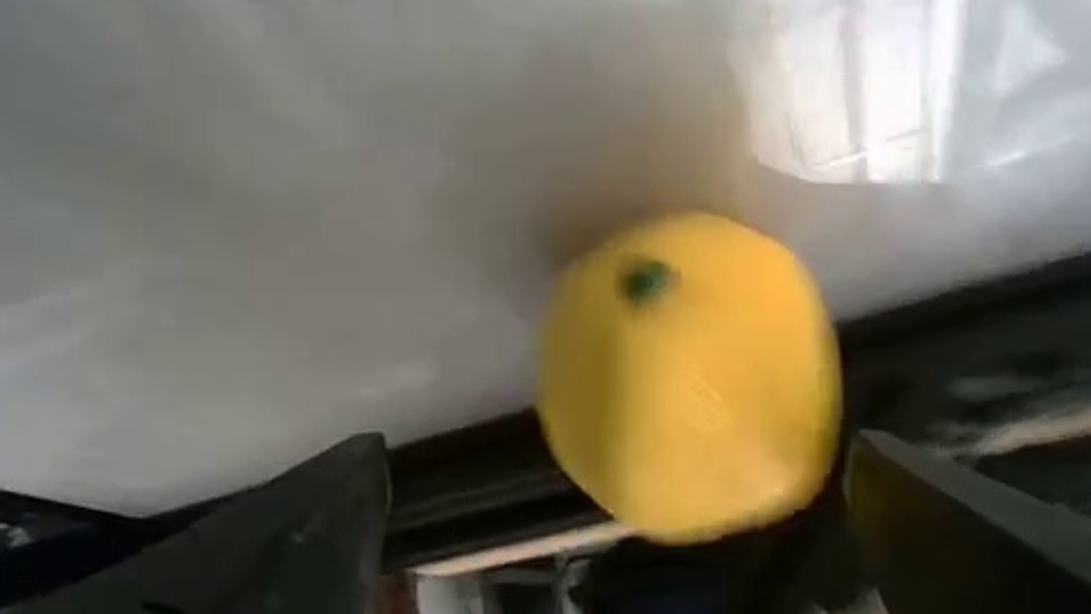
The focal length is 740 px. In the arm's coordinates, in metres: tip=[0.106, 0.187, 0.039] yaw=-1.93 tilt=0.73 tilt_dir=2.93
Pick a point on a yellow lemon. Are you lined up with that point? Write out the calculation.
Yellow lemon: pixel (691, 372)
Spot straight below the gripper: (570, 189)
Offset right in the image ≈ 0.013 m
Offset up in the image ≈ 0.005 m (measured parallel to the ground, though from here the point appears below the landing spot)
Image right, in the arm's axes = (cos(yaw), sin(yaw)) = (cos(-1.93), sin(-1.93)) = (-0.352, -0.936)
Image up, in the arm's axes = (-sin(yaw), cos(yaw)) = (0.936, -0.352)
Move = offset right × image right + offset up × image up = 0.013 × (-0.352, -0.936) + 0.005 × (0.936, -0.352) = (0.000, -0.014) m
Goal = tip + move = (0.106, 0.187) + (0.000, -0.014) = (0.106, 0.173) m
Distance to move = √(0.000² + (-0.014)²) = 0.014 m
Lined up (within 0.02 m)? 0.014 < 0.02, so yes
